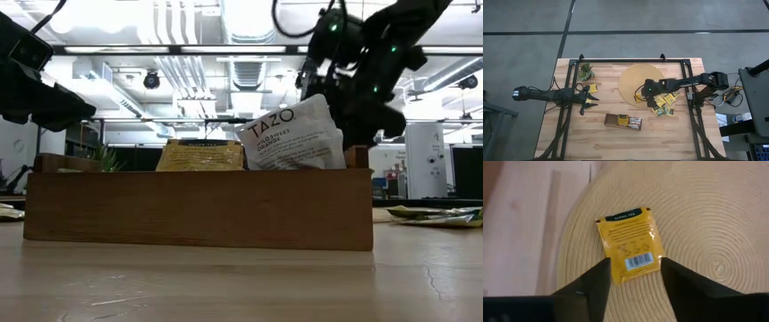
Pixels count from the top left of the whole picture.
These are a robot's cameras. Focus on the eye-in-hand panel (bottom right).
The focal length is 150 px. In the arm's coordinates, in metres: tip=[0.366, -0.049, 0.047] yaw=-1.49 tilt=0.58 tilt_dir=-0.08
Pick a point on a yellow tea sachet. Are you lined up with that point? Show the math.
Yellow tea sachet: at (629, 244)
Spot straight below the gripper: (630, 267)
Error right in the image ≈ -0.001 m
Error up in the image ≈ 0.026 m
Image right, in the arm's axes = (cos(yaw), sin(yaw)) = (cos(-1.49), sin(-1.49)) = (0.081, -0.997)
Image up, in the arm's axes = (-sin(yaw), cos(yaw)) = (0.997, 0.081)
Move = error right * image right + error up * image up = -0.001 * (0.081, -0.997) + 0.026 * (0.997, 0.081) = (0.026, 0.003) m
New position = tip + move = (0.366, -0.049) + (0.026, 0.003) = (0.392, -0.046) m
Length of the move = sqrt(0.026^2 + 0.003^2) = 0.026 m
Lined up (within 0.02 m)? 0.026 >= 0.02, so no
